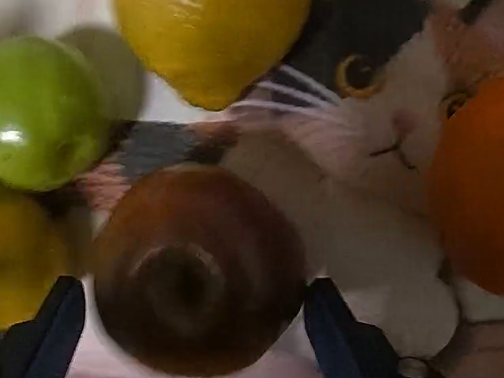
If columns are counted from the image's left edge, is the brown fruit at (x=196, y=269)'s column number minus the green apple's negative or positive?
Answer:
positive
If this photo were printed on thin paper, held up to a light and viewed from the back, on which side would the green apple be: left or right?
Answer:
right
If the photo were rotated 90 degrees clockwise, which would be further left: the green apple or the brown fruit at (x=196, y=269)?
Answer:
the brown fruit
